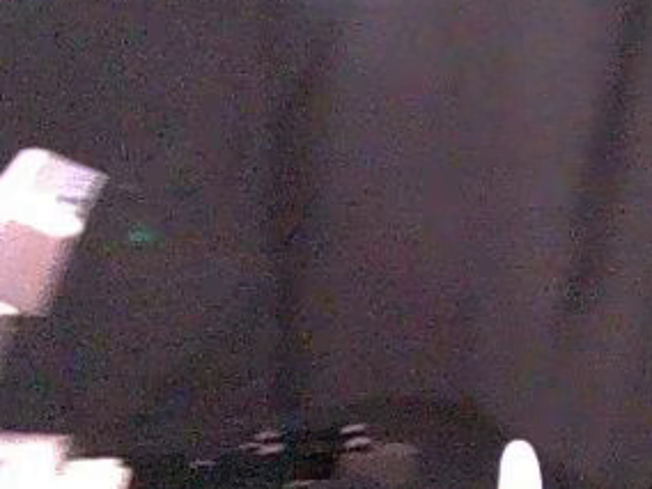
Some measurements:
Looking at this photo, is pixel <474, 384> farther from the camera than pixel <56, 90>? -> yes
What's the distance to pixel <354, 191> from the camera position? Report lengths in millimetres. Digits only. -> 823
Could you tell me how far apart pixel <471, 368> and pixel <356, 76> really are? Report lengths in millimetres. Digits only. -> 299
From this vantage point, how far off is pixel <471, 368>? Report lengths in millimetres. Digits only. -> 872
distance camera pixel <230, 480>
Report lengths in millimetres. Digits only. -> 397
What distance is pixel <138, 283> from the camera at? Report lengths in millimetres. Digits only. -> 806
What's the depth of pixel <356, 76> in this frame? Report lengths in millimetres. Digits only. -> 800
